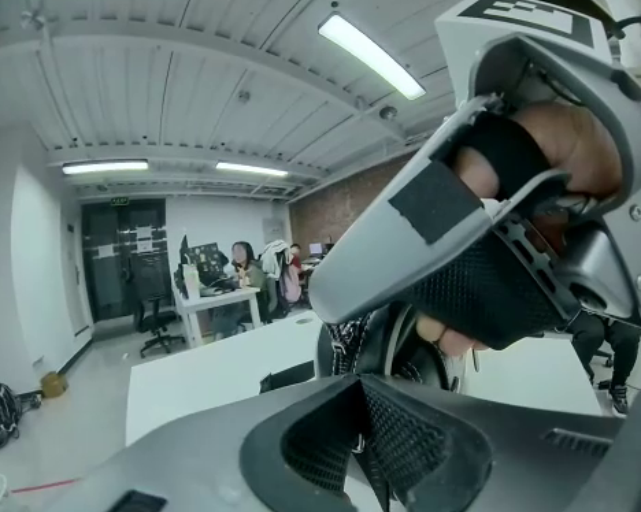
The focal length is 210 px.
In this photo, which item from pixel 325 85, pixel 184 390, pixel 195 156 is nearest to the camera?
pixel 184 390

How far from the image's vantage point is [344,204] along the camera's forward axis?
401.4cm

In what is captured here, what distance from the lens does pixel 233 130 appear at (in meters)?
2.611

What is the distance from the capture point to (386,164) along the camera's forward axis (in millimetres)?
3219

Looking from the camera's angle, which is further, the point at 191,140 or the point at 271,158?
the point at 271,158

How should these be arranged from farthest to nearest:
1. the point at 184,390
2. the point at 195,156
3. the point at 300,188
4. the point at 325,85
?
the point at 300,188
the point at 195,156
the point at 325,85
the point at 184,390

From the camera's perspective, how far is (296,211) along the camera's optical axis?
525.5 centimetres

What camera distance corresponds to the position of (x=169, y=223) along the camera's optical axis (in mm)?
3697

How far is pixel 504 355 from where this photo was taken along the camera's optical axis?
24.2cm

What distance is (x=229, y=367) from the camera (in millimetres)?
395

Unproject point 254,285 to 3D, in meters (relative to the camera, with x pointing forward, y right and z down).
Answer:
(1.922, -0.632, 0.271)

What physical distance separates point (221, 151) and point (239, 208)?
5.353 ft

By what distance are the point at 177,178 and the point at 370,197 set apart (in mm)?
3433

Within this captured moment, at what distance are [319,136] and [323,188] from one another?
150.7cm

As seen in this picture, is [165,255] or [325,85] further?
[165,255]

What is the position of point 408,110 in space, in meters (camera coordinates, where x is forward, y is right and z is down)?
(2.273, 1.085, -1.962)

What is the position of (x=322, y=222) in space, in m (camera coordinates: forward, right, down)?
(4.535, 0.037, -0.741)

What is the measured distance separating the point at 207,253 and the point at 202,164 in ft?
9.052

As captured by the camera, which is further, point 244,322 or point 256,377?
point 244,322

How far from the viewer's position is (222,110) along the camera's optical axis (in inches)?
84.72

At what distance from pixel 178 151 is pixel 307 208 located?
2.913 meters

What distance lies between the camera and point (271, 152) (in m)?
3.391

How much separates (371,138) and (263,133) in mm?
1657
